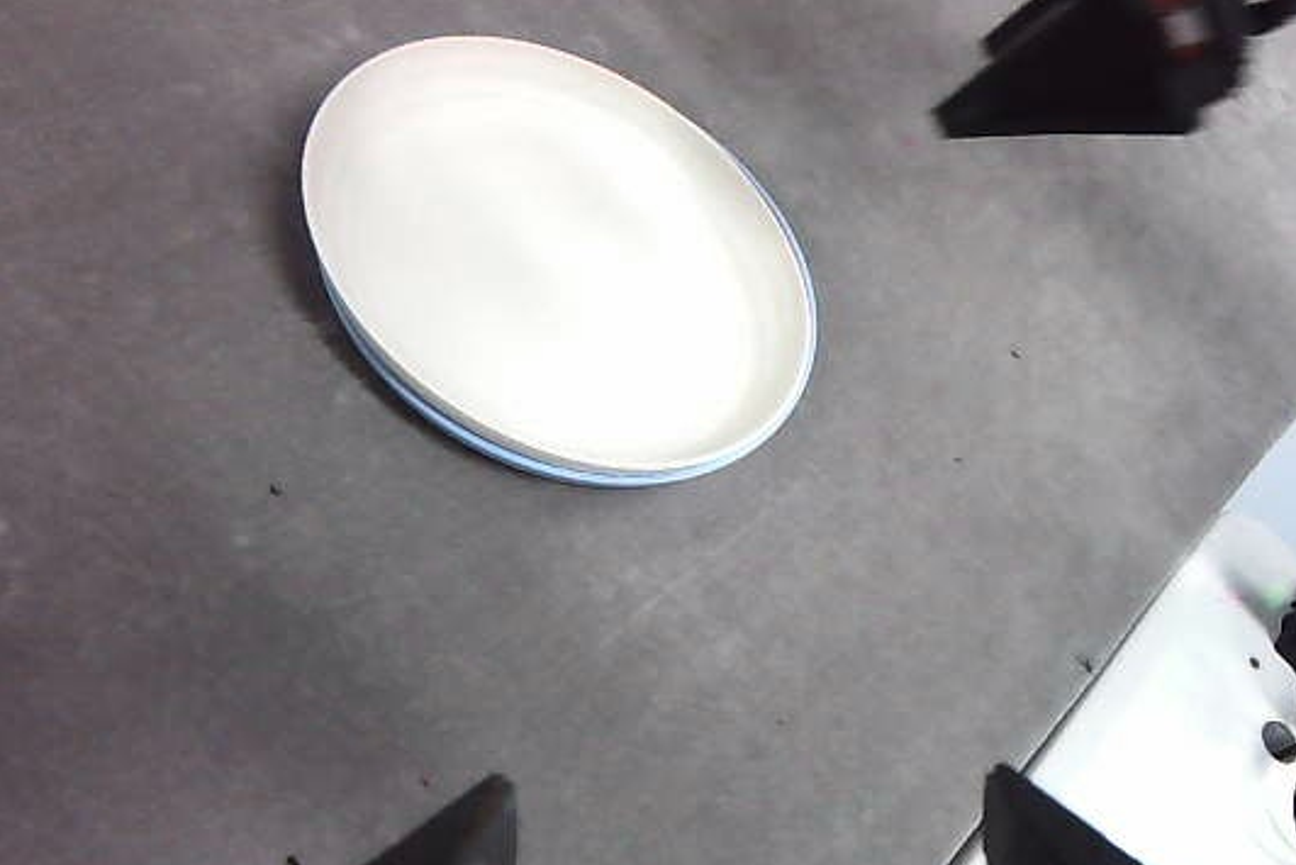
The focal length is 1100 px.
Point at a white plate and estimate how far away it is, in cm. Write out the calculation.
Pixel: (554, 257)
Opposite edges: (324, 102), (783, 419)
Size in pixels = √((783 - 324)² + (419 - 102)²) = 558 px
Real size ≈ 20.9 cm
Distance = focal length · real size / size in pixels = 1100 · 20.9 / 558 = 41.2 cm
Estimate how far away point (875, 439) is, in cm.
49.1
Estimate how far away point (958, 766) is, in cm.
43.3
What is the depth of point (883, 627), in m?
0.448
